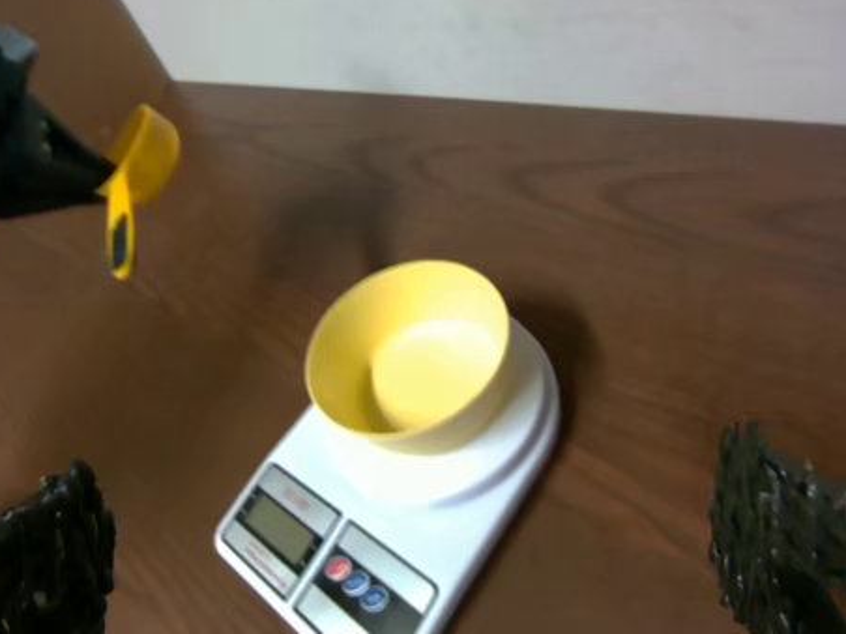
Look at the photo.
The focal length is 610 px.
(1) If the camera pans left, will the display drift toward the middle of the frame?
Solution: Yes
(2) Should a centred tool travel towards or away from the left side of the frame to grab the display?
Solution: Towards
